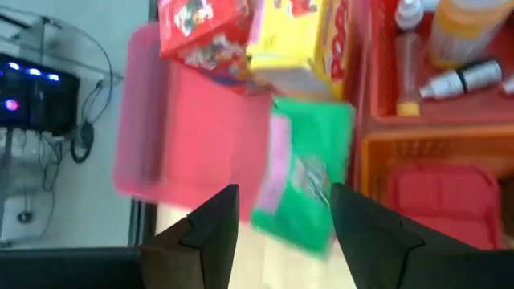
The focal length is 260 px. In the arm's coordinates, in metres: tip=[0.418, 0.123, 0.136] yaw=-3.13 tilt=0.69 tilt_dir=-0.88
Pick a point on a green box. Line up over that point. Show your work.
Green box: pixel (308, 181)
Where the gripper would land: (297, 192)
Offset right in the picture ~ 0.006 m
Offset up in the picture ~ 0.005 m
Picture right, in the arm's axes = (cos(yaw), sin(yaw)) = (cos(-3.13), sin(-3.13)) = (-1.000, -0.012)
Picture up, in the arm's axes = (-sin(yaw), cos(yaw)) = (0.012, -1.000)
Move = offset right * picture right + offset up * picture up = 0.006 * (-1.000, -0.012) + 0.005 * (0.012, -1.000) = (-0.006, -0.005) m
Target = tip + move = (0.418, 0.123) + (-0.006, -0.005) = (0.412, 0.118) m
Distance to move = sqrt((-0.006)**2 + (-0.005)**2) = 0.008 m
Lined up already (within 0.02 m)? 0.008 < 0.02, so yes
